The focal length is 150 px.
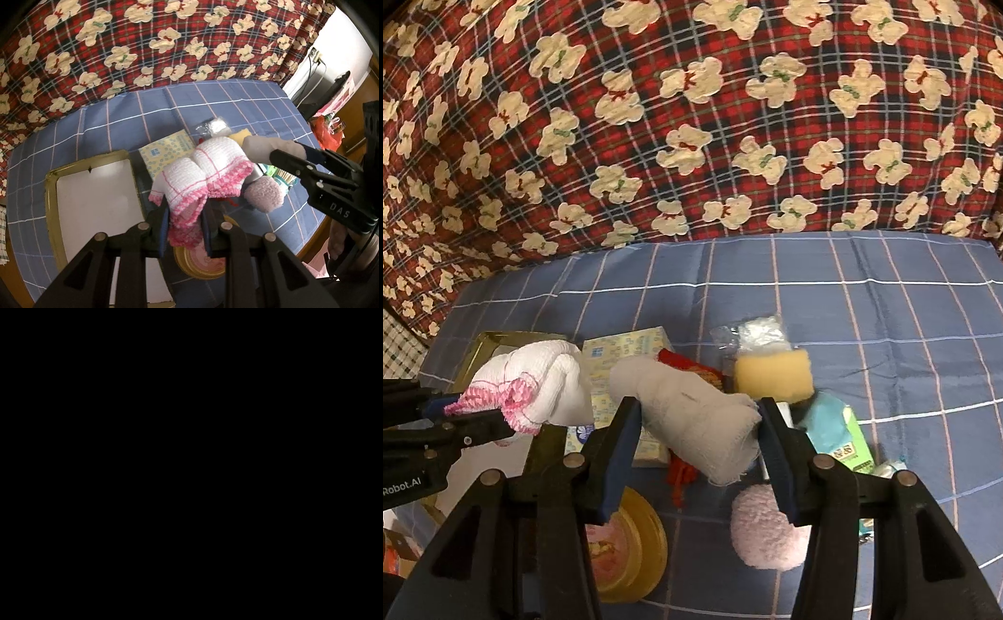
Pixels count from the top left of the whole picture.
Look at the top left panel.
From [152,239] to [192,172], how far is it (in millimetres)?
55

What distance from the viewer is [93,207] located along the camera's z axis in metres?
0.22

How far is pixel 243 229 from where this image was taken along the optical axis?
9.82 inches

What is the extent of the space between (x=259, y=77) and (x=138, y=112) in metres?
0.52

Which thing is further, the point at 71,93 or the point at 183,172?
the point at 71,93

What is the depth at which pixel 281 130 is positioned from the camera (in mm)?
385

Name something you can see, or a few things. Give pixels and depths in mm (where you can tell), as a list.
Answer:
- gold-rimmed tray (50, 189)
- yellow tissue pack (165, 152): 237 mm

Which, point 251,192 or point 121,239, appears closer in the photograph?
point 121,239

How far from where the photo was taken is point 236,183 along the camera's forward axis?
0.11 m

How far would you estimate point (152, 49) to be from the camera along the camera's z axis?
258mm

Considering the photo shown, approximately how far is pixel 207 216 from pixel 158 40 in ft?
1.17

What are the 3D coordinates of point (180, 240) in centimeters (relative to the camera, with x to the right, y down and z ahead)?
(-0.4, 6.1, 10.1)

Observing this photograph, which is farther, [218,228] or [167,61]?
[167,61]

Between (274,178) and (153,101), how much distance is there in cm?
35.0

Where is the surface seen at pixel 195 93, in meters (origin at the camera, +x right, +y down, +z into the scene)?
(0.030, -0.203, 0.391)

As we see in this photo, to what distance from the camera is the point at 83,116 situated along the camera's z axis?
1.008 ft

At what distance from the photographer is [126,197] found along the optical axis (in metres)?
0.24

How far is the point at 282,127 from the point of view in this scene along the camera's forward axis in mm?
392
